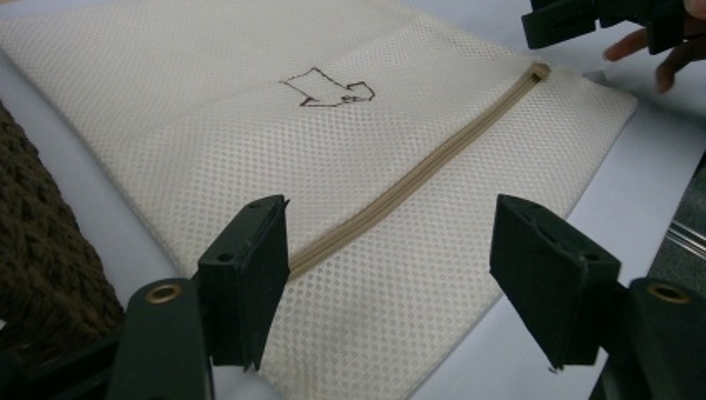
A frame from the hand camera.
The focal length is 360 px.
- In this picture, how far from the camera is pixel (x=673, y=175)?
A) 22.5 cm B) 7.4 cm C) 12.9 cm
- A)
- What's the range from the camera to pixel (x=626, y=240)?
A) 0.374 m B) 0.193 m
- B)
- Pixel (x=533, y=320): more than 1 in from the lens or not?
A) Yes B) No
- A)
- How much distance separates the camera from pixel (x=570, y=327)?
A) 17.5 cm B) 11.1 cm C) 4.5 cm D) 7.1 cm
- D)
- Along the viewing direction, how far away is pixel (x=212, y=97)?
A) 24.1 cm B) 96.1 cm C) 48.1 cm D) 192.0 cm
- A)
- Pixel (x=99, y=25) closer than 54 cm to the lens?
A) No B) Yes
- B)
